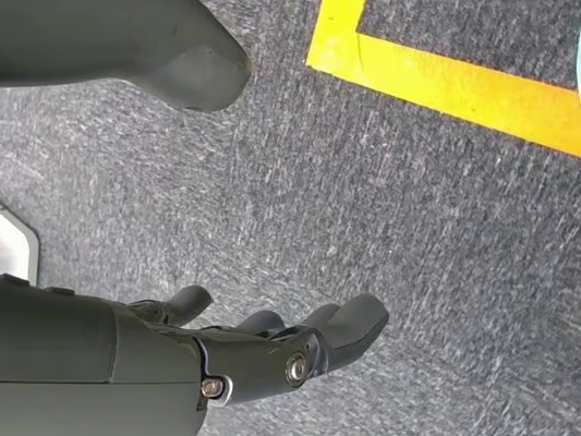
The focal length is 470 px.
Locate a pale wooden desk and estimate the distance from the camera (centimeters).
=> I can't see the pale wooden desk here.
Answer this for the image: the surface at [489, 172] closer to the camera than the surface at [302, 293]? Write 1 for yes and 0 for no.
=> 1
